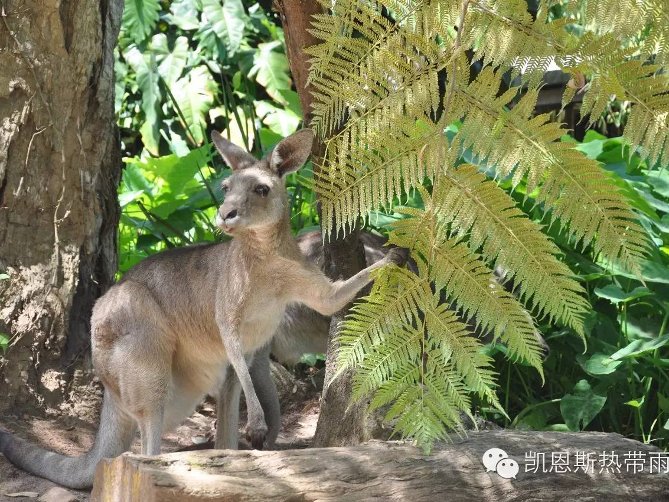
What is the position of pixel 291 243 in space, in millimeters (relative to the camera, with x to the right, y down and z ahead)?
(-213, -36, 4037)

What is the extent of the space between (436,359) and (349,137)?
34.6 inches

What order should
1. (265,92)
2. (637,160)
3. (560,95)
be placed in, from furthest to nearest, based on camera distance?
(265,92) → (560,95) → (637,160)

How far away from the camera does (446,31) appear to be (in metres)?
2.52

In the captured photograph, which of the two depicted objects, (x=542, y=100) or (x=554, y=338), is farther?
(x=542, y=100)

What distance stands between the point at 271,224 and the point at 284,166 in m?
0.28

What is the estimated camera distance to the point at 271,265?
397 cm

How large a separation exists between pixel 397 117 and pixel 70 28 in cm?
272

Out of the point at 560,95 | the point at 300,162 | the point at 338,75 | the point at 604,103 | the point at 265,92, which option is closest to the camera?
the point at 604,103

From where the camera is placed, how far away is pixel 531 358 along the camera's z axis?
8.20ft

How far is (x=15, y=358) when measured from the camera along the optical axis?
4443 mm

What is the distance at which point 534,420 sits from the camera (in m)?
4.63

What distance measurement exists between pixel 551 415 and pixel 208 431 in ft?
6.90

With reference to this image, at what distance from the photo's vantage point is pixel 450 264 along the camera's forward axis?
247 cm

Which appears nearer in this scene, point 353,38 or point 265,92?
point 353,38

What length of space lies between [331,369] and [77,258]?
1671 millimetres

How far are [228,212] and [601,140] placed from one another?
2.99 m

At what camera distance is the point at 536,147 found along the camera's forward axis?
2.31m

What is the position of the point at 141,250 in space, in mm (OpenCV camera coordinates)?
(-1477, -2, 6261)

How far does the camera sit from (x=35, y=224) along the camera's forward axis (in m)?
4.52

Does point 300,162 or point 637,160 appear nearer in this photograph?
point 300,162

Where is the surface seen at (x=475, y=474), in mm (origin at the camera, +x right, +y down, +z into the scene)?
(540, 855, 3120)

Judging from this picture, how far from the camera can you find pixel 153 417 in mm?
4079
